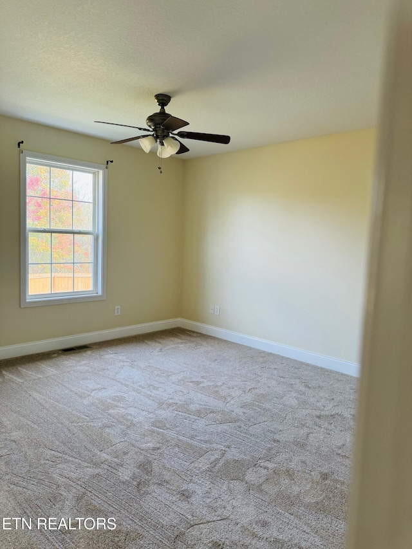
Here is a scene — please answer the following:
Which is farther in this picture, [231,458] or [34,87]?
[34,87]

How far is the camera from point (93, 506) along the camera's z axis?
5.98ft

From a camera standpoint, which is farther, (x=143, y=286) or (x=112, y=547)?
(x=143, y=286)

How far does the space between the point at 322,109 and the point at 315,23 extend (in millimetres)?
1293

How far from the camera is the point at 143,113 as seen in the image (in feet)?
11.5

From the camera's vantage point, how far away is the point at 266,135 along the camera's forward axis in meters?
4.04

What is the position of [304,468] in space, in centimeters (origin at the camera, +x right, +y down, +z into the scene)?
(60, 118, 220)

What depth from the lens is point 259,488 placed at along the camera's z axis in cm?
200

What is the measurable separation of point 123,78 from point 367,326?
2948 millimetres

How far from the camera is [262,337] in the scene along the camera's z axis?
4.63 m

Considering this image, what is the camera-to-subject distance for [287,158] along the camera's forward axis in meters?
4.28

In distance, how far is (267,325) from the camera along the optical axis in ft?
15.0

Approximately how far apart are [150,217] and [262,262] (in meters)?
1.70

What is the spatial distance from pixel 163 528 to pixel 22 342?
9.70 feet

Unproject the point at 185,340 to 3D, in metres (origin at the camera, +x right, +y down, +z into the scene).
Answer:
(-0.28, 0.89, 4.91)

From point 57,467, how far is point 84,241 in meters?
2.90

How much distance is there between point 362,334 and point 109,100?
3.39m

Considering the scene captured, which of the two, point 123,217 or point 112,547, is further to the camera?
point 123,217

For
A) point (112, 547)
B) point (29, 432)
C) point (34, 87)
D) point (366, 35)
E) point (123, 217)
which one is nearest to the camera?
point (112, 547)

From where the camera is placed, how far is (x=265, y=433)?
259cm

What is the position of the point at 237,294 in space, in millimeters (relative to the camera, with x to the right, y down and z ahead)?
(423, 270, 4906)

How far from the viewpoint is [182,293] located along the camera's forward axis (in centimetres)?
563

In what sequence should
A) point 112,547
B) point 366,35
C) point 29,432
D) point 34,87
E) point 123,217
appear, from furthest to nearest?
point 123,217 → point 34,87 → point 29,432 → point 366,35 → point 112,547
